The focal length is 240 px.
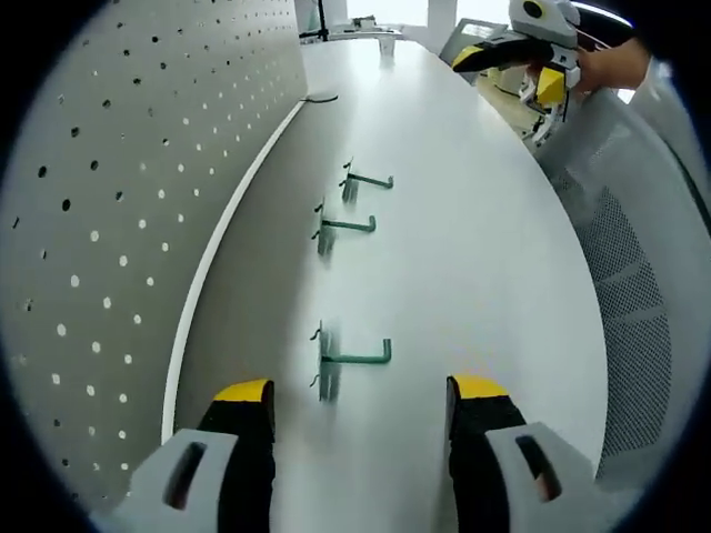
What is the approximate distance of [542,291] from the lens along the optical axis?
144mm

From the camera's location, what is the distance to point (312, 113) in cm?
29.1

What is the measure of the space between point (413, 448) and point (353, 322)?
0.086 metres

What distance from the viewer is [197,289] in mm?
153

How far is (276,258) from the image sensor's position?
6.59 inches

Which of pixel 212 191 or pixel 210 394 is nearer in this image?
pixel 210 394

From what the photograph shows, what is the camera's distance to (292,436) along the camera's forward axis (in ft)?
0.356

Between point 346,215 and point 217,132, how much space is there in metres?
0.137

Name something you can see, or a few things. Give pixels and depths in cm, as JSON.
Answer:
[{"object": "white table", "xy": [489, 244], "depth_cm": 16.6}]

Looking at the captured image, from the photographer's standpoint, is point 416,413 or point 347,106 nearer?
point 416,413

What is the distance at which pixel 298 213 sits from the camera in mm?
187

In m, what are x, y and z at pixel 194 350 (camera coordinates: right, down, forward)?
(-0.118, 0.057, 0.133)

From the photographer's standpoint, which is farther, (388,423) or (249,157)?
(249,157)

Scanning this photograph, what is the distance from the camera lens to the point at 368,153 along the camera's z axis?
0.225m

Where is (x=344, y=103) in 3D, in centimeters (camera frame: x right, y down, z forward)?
(-2.2, -26.6, 30.4)

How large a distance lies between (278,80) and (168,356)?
1.075ft

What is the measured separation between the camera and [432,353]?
0.428ft

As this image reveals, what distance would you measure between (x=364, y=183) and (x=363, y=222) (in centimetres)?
4.7
